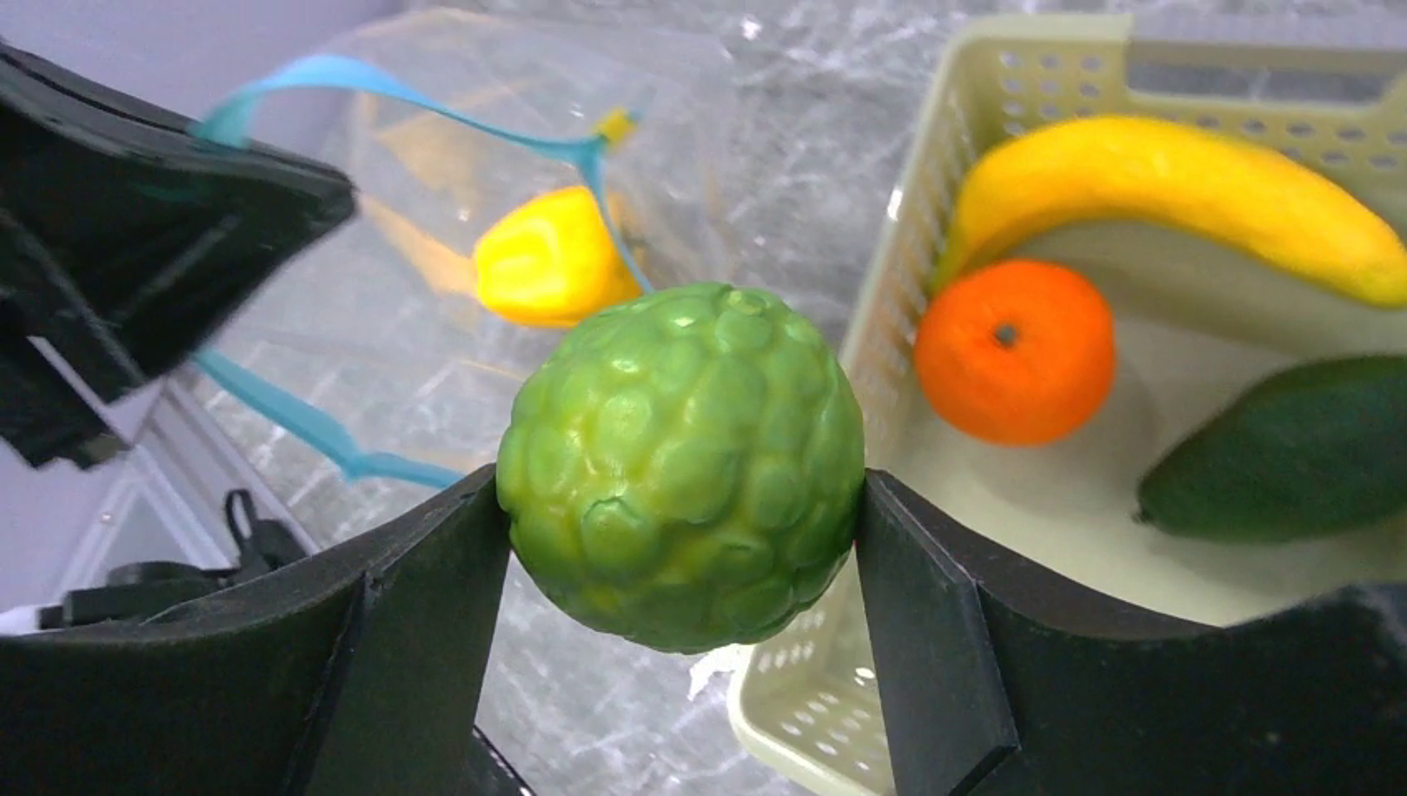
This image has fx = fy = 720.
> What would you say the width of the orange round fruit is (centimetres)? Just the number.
7.2
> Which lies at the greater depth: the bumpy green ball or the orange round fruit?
orange round fruit
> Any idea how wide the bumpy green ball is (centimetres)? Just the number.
6.5
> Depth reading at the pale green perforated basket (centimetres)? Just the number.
28.3
